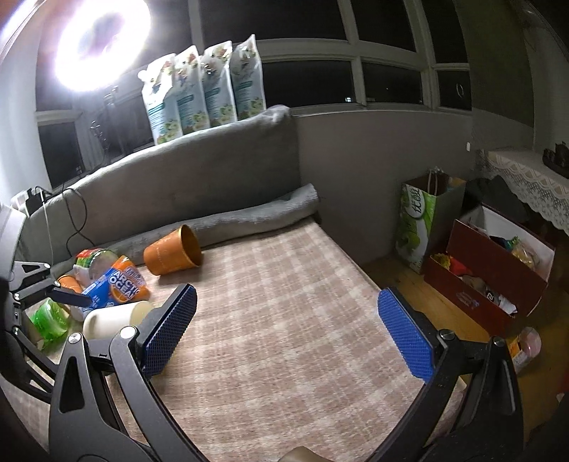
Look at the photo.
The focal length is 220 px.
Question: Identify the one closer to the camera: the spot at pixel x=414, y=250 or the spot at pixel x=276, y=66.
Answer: The spot at pixel x=414, y=250.

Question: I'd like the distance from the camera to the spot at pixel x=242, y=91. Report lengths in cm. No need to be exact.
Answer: 44cm.

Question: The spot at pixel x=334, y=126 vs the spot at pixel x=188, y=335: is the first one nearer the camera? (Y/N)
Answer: N.

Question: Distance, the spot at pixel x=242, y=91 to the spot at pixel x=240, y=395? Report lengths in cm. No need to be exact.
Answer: 55cm.

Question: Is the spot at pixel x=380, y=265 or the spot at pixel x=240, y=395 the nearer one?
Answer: The spot at pixel x=240, y=395.

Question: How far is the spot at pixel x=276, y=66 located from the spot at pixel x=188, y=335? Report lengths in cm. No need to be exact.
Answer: 124cm.

